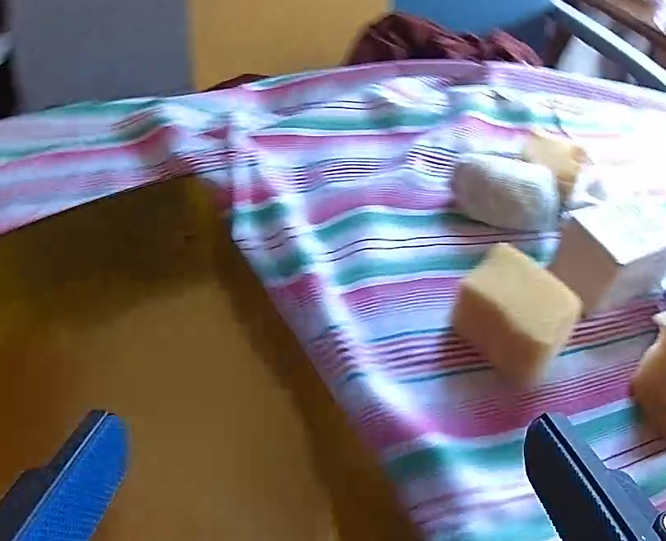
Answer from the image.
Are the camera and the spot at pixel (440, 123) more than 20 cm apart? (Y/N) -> Y
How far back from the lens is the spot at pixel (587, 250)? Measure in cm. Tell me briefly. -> About 29.1 cm.
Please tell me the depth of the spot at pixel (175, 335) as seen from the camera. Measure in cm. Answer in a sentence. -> It's 28.0 cm away.
